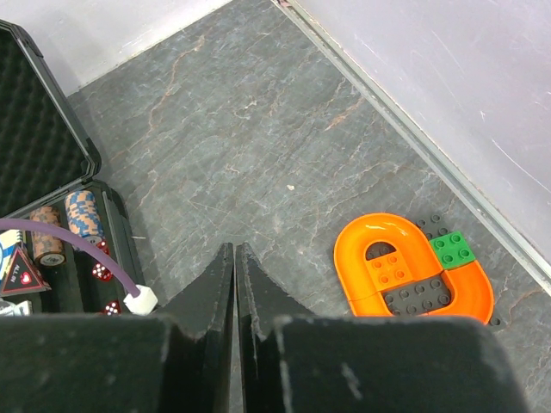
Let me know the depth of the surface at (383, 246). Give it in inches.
15.7 inches.

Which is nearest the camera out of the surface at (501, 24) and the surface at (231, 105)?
The surface at (501, 24).

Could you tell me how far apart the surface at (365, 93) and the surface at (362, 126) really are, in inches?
2.1 inches.

